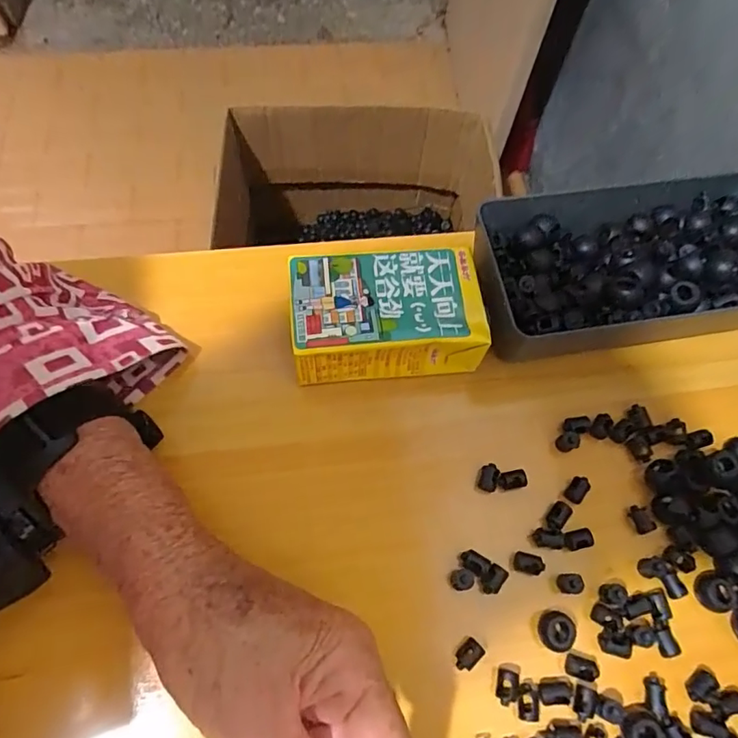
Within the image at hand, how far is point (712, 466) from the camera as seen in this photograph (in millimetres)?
277

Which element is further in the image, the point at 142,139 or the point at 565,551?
the point at 142,139

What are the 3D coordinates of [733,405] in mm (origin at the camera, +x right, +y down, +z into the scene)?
(223, 23, 316)

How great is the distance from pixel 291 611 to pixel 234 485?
0.096m

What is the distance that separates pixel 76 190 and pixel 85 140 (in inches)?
3.95

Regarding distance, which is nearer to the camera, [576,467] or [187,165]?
[576,467]

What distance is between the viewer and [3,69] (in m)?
0.987

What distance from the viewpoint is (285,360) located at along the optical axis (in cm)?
30.5

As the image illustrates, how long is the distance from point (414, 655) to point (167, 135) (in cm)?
116.4

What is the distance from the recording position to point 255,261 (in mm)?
331

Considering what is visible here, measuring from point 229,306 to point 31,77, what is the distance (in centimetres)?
101.2

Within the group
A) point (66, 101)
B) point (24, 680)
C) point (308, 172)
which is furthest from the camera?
point (66, 101)

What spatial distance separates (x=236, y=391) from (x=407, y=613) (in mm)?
151

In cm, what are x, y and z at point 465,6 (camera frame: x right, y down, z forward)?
(22.5, -84.9, 120.4)

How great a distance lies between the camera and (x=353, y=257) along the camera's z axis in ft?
0.948

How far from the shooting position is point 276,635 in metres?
0.189

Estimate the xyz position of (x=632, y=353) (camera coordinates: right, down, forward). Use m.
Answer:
(0.164, -0.010, 0.322)

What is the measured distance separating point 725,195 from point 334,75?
3.703 feet

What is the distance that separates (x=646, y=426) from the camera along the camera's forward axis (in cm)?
29.8

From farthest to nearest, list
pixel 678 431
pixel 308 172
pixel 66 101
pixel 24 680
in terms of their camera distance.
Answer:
pixel 66 101 → pixel 308 172 → pixel 678 431 → pixel 24 680

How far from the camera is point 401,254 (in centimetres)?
29.3

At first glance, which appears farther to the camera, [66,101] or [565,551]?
[66,101]

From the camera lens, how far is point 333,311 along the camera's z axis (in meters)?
0.275
